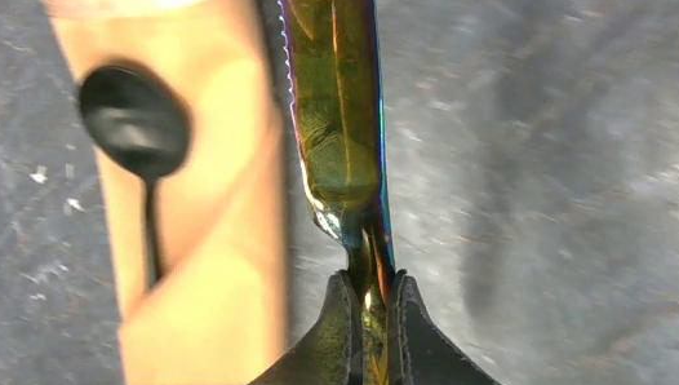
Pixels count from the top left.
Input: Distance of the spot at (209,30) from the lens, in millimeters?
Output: approximately 211 mm
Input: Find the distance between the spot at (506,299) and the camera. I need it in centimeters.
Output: approximately 21.6 cm
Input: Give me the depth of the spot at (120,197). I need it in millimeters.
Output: approximately 265 mm
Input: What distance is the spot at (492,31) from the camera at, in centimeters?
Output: approximately 19.4 cm
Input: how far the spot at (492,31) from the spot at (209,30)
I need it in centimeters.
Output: approximately 10.2 cm
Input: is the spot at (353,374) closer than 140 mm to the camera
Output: yes
